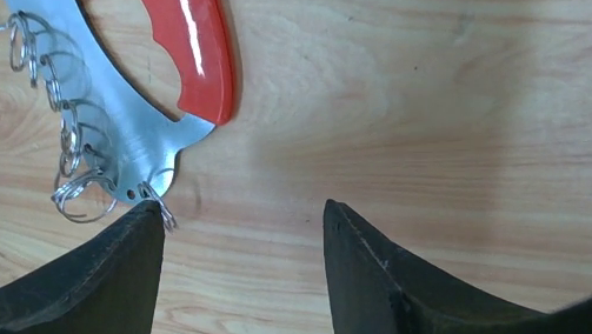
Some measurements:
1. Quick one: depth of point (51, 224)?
0.223 m.
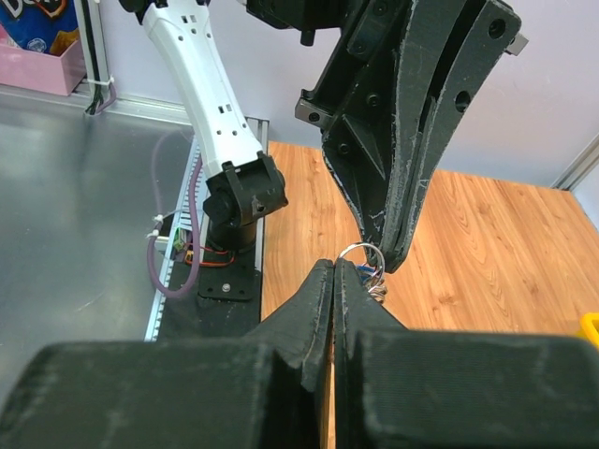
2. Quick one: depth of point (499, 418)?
0.029 m.
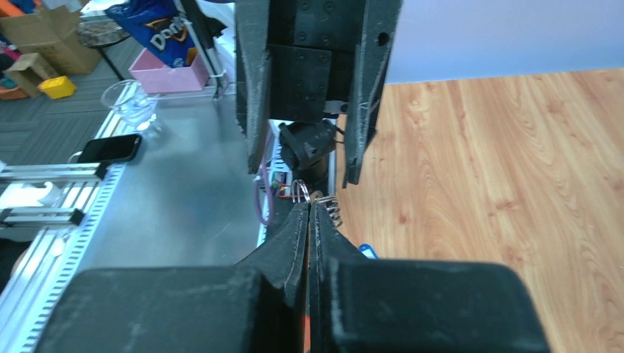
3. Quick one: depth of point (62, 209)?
0.618 m.
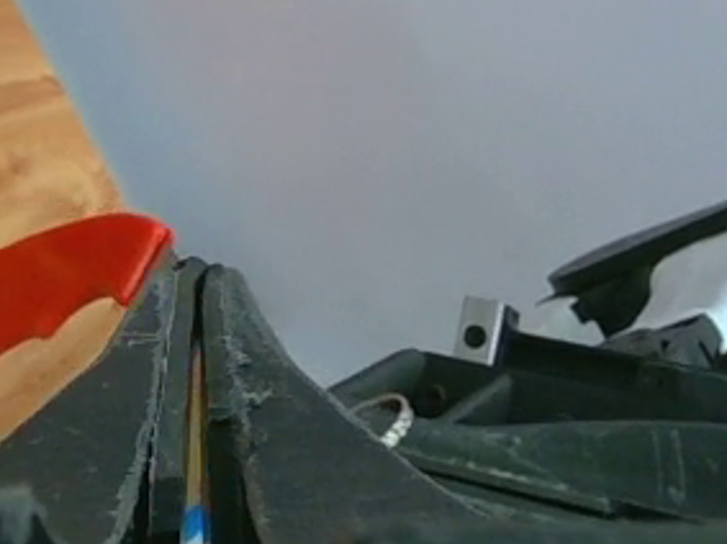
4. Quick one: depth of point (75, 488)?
0.077 m.
